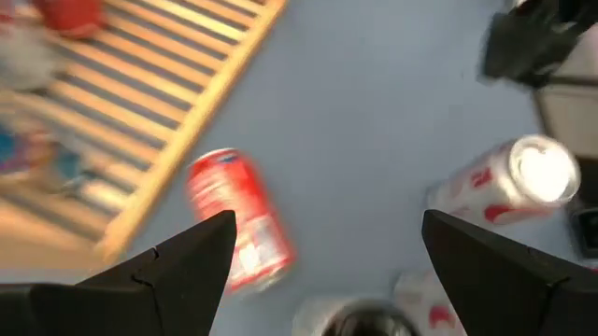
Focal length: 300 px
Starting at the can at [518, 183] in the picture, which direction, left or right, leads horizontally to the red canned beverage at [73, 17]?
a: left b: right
a: left
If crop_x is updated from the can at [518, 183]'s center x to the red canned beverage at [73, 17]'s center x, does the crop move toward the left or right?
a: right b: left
b: left
